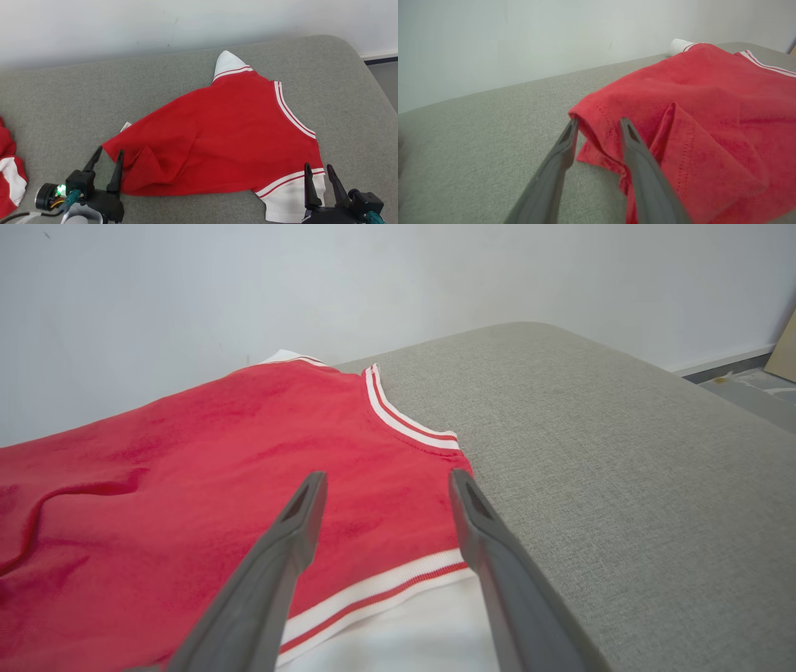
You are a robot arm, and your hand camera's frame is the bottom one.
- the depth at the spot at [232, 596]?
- Somewhere near 6.4 cm.
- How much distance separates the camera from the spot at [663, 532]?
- I'd say 15.4 cm.
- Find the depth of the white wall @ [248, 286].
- Its depth is about 47.2 cm.
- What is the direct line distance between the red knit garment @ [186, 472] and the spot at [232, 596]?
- Roughly 22.4 cm in a straight line.
